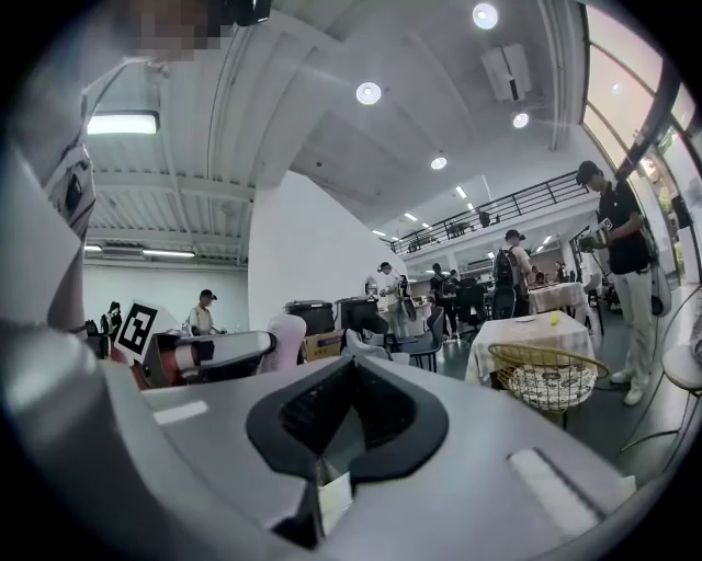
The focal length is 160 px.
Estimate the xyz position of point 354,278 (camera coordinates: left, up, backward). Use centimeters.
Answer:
(0.6, -4.7, -313.8)

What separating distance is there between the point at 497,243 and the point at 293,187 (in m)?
5.932

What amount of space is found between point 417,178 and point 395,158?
3.922 feet

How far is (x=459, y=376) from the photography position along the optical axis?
146.8 centimetres

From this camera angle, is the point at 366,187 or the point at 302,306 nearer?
the point at 302,306

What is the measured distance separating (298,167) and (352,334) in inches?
222.82

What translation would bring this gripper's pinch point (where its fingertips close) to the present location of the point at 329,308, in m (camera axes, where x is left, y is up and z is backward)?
(0.298, -0.330, -1.828)

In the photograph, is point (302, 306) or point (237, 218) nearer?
point (302, 306)

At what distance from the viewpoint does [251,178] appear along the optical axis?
1.653 meters

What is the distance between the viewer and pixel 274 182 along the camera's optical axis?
5.072 ft

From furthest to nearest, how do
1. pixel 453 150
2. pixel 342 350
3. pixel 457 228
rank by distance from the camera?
pixel 457 228 > pixel 453 150 > pixel 342 350

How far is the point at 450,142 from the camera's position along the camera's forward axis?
383.0 centimetres

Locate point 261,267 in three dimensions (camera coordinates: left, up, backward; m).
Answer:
(0.899, 0.082, -1.464)

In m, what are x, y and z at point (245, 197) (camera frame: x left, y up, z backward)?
(1.377, 0.986, -1.732)

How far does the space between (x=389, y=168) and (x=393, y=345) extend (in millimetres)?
5802

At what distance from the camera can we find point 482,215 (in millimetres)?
4574

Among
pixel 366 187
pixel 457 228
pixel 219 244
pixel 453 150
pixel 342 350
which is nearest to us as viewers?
pixel 342 350

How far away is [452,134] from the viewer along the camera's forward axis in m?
3.521

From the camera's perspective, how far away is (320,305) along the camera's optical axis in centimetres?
184.0

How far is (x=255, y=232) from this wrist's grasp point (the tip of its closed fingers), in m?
1.763

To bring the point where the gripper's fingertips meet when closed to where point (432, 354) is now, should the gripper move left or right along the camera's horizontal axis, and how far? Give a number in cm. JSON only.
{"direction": "right", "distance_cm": 73.7}

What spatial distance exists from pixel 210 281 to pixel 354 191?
5.838m

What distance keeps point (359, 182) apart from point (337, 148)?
1709 millimetres

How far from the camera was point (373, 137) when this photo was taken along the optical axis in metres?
3.974

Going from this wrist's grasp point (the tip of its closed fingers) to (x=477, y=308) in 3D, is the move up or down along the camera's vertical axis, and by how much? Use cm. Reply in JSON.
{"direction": "down", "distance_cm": 50.1}

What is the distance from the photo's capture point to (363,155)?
4.604 meters

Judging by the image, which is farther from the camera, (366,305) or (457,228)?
(457,228)
